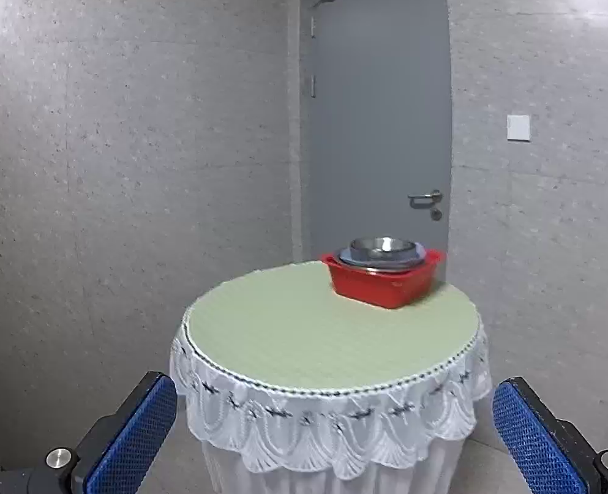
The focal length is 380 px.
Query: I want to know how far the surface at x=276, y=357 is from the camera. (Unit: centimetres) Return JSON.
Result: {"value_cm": 62.1}
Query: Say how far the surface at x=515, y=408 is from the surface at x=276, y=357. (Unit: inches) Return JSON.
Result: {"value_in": 22.0}
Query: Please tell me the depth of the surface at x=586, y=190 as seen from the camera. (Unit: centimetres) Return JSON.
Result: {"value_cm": 105.5}
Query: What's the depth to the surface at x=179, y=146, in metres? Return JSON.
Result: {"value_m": 1.697}
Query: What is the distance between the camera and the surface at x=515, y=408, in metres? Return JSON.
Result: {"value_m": 0.090}
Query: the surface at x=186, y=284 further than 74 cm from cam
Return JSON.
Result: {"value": true}
